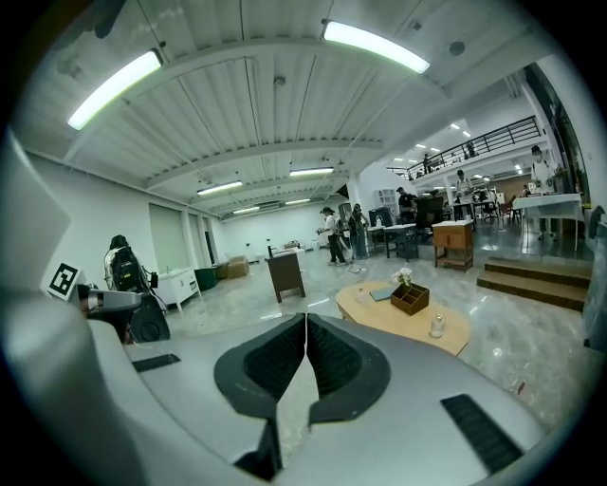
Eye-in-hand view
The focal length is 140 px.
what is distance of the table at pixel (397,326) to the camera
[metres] 0.64 metres
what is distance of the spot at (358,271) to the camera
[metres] 2.90 metres
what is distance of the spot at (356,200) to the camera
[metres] 4.56 metres
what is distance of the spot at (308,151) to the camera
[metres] 3.01 metres
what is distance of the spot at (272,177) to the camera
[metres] 4.08 metres
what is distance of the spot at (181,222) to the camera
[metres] 3.88 metres
